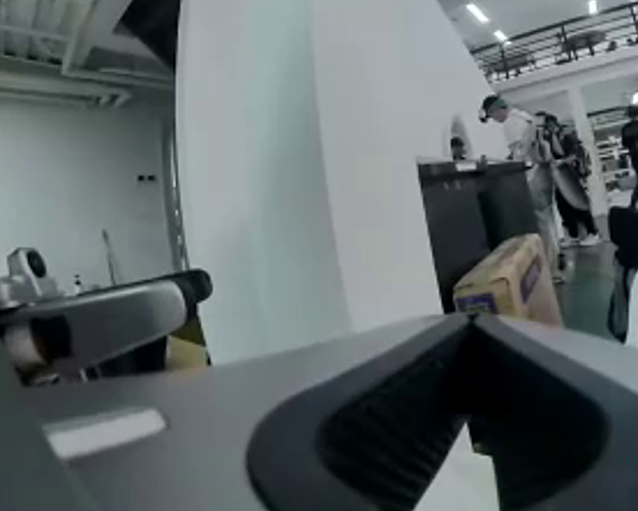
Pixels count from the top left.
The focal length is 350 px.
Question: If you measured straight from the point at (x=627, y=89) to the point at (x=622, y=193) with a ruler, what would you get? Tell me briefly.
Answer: My estimate is 1.98 metres.

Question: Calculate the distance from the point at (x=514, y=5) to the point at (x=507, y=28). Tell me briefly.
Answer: I get 0.53 metres.

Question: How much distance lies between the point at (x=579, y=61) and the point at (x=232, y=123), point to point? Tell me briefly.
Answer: My estimate is 5.84 metres.

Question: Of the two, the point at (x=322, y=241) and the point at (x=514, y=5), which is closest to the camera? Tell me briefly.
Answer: The point at (x=322, y=241) sits closer.

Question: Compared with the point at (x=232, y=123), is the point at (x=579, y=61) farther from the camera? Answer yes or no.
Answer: yes

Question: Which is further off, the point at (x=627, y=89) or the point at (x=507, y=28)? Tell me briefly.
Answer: It would be the point at (x=507, y=28).

